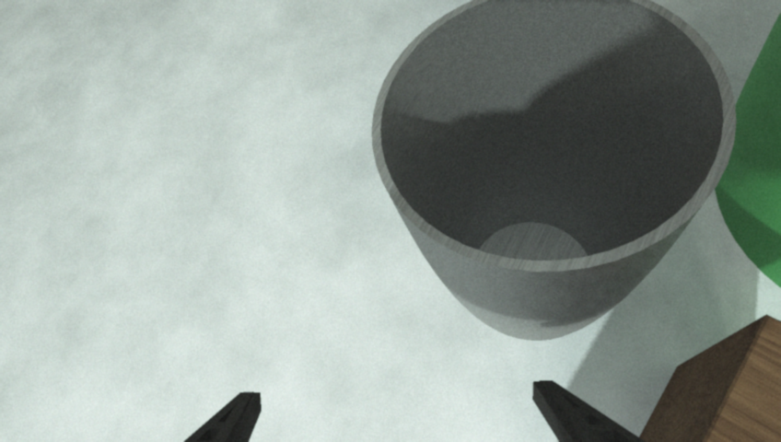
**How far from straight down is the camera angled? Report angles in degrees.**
28

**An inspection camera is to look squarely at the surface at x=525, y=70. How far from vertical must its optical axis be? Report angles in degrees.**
89

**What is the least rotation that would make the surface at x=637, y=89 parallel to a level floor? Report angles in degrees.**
89

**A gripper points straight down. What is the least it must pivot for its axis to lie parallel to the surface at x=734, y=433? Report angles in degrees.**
90

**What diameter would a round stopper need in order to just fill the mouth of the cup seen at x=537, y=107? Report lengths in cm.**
9.3

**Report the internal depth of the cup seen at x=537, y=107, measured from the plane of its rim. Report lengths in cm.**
15.3

